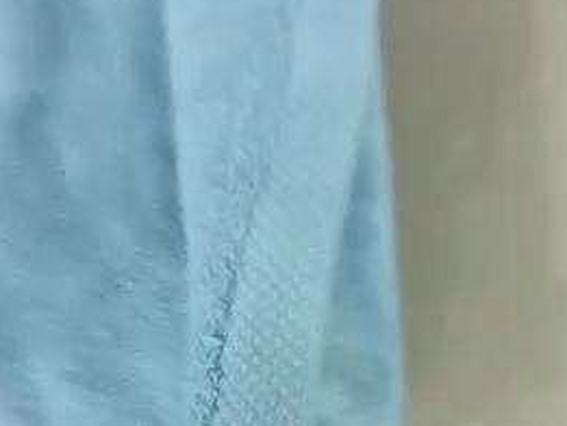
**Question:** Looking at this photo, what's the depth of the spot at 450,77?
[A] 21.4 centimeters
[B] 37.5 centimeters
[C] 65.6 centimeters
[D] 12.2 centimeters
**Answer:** A

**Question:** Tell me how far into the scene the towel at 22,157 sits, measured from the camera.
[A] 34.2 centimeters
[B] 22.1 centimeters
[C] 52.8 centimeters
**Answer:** B

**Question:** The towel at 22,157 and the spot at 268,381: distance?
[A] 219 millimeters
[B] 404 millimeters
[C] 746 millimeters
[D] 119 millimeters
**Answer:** D

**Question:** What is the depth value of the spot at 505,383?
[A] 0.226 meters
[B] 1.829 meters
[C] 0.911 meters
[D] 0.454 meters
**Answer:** A

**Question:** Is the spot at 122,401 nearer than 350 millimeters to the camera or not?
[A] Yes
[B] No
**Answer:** A

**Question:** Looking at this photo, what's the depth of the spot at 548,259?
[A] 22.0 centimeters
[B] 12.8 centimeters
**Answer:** A

